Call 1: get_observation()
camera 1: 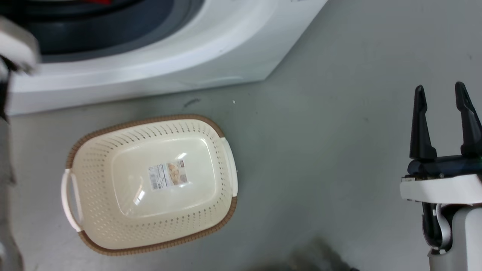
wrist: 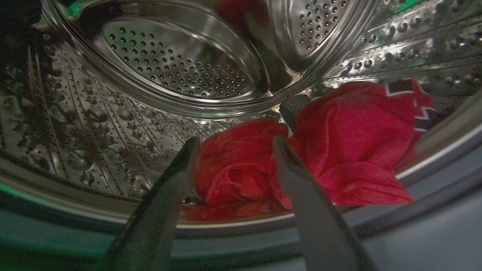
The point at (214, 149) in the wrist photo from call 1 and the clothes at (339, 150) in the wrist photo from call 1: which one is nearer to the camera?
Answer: clothes at (339, 150) in the wrist photo from call 1
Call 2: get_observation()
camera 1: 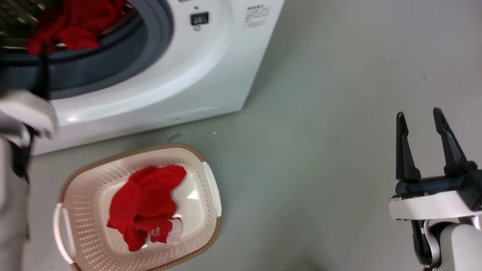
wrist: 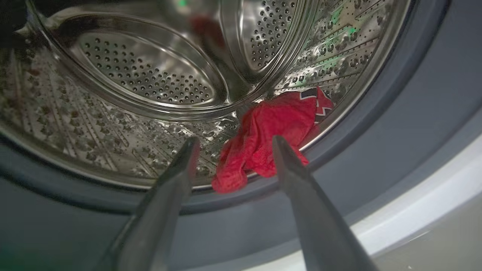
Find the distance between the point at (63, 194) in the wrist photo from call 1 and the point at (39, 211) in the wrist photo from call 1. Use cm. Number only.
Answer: 1.4
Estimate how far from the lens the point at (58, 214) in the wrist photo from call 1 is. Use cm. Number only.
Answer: 9.5
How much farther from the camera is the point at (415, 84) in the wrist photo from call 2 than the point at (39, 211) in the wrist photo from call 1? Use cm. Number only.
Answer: 5.5
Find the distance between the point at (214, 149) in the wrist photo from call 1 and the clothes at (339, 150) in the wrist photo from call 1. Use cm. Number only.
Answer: 12.7
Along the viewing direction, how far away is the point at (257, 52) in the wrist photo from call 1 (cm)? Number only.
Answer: 39.4
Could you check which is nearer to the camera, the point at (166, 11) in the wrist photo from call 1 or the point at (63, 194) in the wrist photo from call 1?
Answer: point at (63, 194) in the wrist photo from call 1
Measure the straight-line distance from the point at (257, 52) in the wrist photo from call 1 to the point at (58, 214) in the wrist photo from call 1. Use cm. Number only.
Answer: 39.1
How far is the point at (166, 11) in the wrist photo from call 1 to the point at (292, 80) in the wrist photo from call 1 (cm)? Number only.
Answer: 29.2
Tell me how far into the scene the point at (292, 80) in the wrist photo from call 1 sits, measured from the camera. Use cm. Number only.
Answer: 43.3
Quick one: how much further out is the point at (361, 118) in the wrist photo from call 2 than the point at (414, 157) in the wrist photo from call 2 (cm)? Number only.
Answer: 5.0
